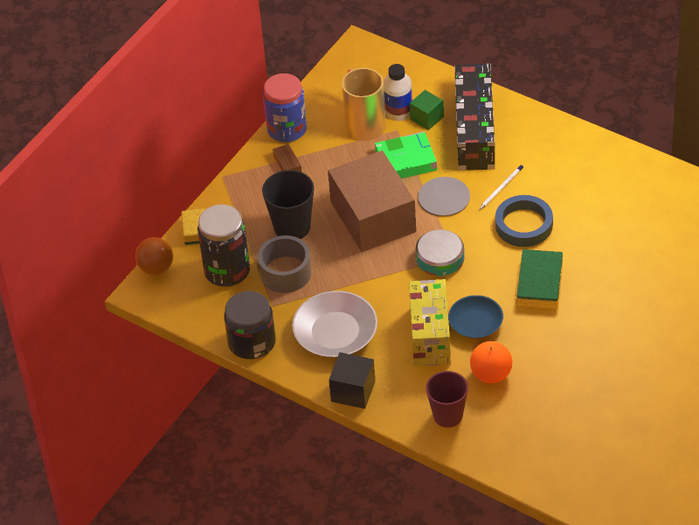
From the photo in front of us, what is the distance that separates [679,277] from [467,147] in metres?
0.45

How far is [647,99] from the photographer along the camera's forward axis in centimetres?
578.9

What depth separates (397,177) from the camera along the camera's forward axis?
429.9 cm

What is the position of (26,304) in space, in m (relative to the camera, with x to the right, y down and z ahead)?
(-0.597, 0.078, 4.503)

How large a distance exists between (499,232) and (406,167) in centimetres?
22.1

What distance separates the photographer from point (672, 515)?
12.806 ft

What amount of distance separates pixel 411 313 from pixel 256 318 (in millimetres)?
263

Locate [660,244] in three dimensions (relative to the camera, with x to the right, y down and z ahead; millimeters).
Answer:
(547, -31, 4278)

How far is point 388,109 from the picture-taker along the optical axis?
4497 mm

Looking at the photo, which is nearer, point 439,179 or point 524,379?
point 524,379

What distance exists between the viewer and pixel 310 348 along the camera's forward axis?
4.14 m

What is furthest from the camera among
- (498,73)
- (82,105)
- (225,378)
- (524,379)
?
(498,73)

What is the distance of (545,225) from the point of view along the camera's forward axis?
429.0 centimetres

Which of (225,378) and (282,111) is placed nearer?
(282,111)

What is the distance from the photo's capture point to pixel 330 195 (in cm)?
436.6

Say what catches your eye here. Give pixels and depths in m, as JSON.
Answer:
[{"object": "jar", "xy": [223, 245], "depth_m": 4.179}]

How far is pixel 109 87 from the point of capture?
4453 millimetres

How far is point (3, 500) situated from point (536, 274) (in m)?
1.47
